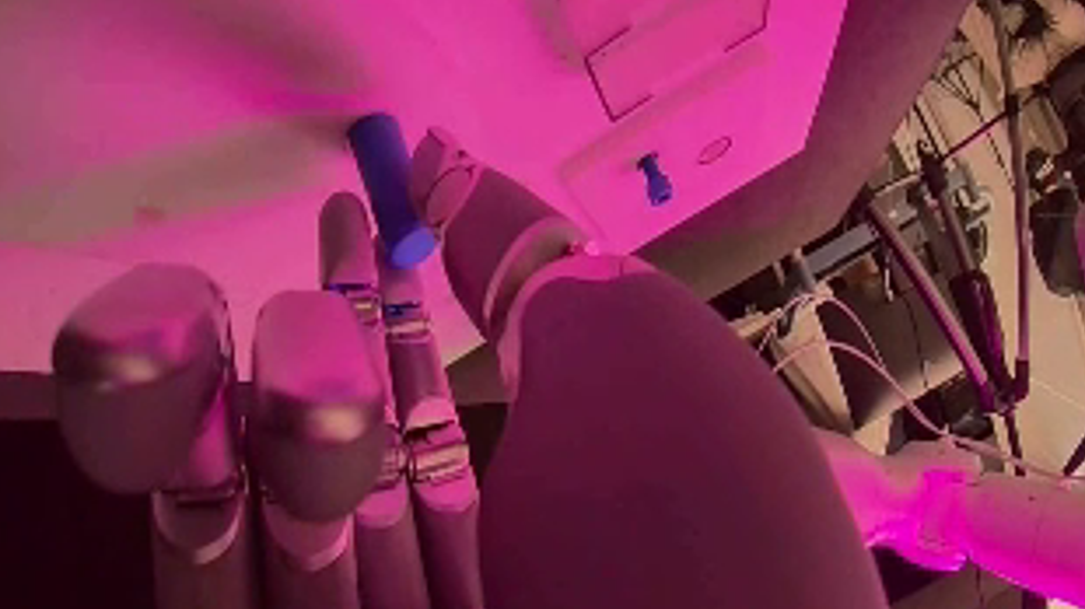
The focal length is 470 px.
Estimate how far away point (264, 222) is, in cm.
16.3
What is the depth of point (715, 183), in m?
0.301
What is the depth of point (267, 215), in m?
0.161
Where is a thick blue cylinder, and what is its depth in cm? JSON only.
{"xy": [376, 141], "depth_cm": 13.1}
